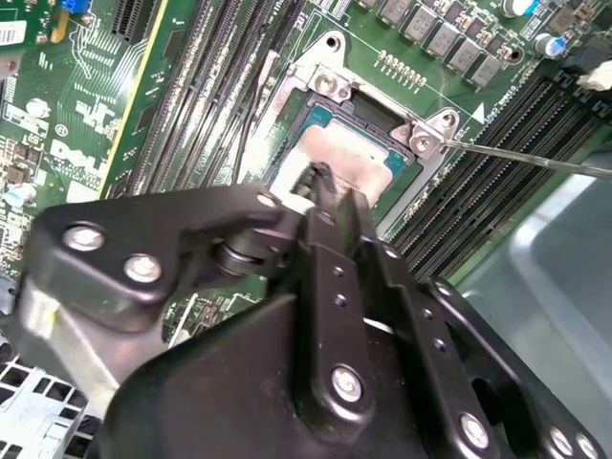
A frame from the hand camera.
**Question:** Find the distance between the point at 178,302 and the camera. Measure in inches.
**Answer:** 8.3 inches, roughly.

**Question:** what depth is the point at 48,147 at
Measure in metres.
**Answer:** Around 0.166 metres.

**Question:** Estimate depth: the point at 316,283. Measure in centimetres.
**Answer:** Roughly 8.6 centimetres from the viewpoint.

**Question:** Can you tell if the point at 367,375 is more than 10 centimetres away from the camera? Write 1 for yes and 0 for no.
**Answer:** 0

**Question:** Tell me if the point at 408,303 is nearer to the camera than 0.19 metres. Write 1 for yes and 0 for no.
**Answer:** 1

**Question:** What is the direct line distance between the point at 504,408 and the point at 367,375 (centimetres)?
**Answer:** It comes to 4.9 centimetres.

